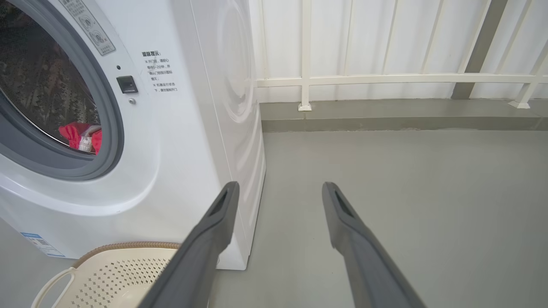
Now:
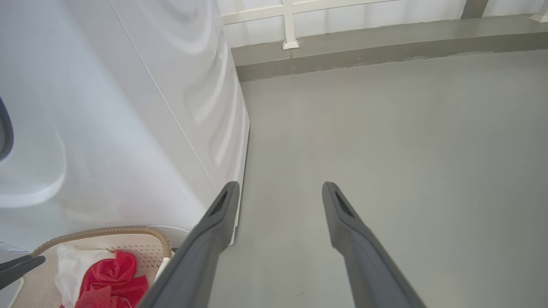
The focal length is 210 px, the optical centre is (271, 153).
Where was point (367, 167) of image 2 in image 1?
[362, 217]
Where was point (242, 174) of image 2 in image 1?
[257, 212]
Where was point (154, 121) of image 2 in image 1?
[220, 168]
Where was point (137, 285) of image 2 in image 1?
hidden
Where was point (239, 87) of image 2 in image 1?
[262, 138]
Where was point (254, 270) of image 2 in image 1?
[261, 295]
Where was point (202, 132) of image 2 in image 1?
[239, 176]
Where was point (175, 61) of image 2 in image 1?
[233, 129]
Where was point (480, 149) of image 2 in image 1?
[459, 212]
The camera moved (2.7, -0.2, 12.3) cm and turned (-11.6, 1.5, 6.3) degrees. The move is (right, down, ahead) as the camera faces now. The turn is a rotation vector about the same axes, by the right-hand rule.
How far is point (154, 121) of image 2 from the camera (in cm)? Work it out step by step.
Same point in image 1: (220, 168)
Lens distortion: small
With the camera's turn undone = (220, 168) rotated by (11.6, -1.5, -6.3) degrees = (214, 131)
Shift in x = 214 - 154 = 60 px
Pixels from centre = 214 - 271 = -57 px
Depth = (focal length × move right - pixels from centre × move ahead) / shift = (210 × 2.7 - (-57) × 12.3) / 60 = (567 - (-701.1)) / 60 = 1268.1 / 60 = 21.1 cm
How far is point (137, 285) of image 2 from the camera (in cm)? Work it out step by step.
Same point in image 1: hidden, so can't triangulate
Depth ≈ 36.1 cm
